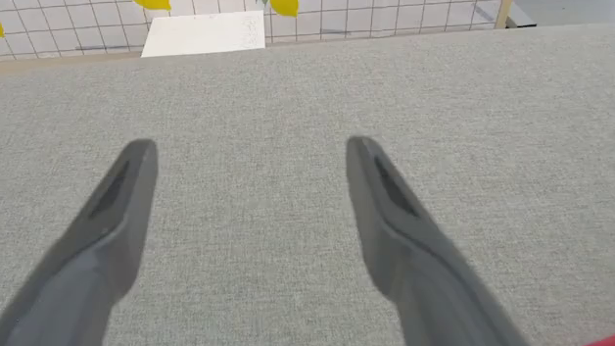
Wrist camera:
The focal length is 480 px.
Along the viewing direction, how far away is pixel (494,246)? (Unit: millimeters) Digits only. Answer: 264
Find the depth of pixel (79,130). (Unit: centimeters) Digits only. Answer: 33.2
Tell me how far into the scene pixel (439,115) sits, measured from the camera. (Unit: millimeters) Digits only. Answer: 338
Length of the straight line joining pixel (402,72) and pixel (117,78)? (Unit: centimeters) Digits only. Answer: 23.5
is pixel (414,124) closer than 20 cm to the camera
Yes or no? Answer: no
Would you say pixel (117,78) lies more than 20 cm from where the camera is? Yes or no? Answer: yes
